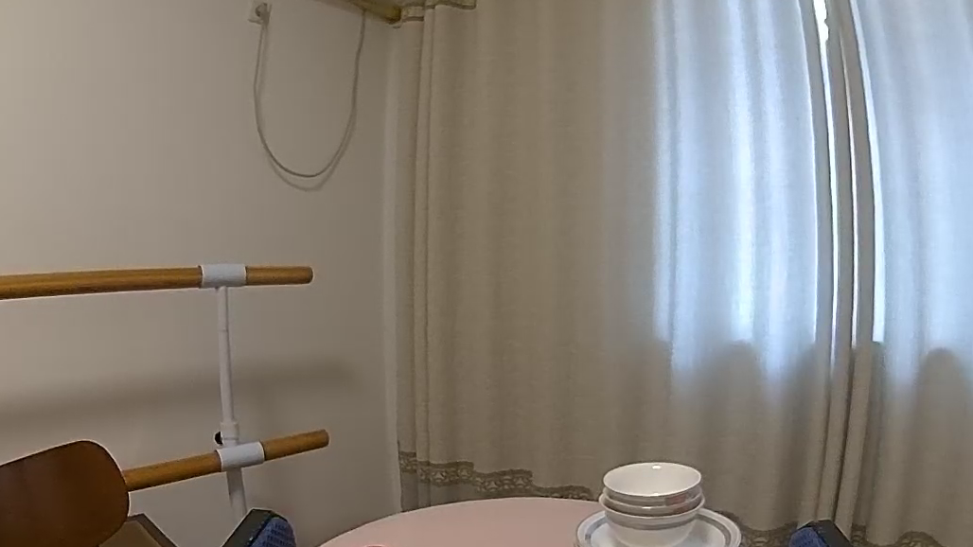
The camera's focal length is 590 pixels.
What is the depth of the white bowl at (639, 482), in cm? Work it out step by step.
True size ≈ 11.7 cm
Opposite edges: (603, 484), (700, 484)
Apparent size = 700 − 603 = 97 px
Depth = focal length × true size / apparent size = 590 × 11.7 / 97 = 71.2 cm
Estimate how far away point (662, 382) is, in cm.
153.7
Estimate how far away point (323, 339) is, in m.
2.031
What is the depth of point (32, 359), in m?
1.163
